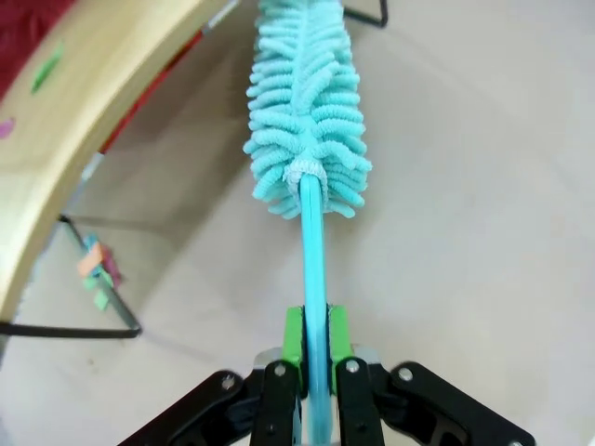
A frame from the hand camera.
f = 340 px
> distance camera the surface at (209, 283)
Roughly 283 millimeters from the viewpoint.
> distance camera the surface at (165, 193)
Roughly 320 millimeters from the viewpoint.
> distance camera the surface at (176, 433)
Roughly 76 millimeters from the viewpoint.
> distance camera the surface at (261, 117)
Roughly 159 millimeters from the viewpoint.
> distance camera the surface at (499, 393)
Roughly 205 millimeters from the viewpoint.
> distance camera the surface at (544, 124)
Roughly 240 millimeters from the viewpoint.
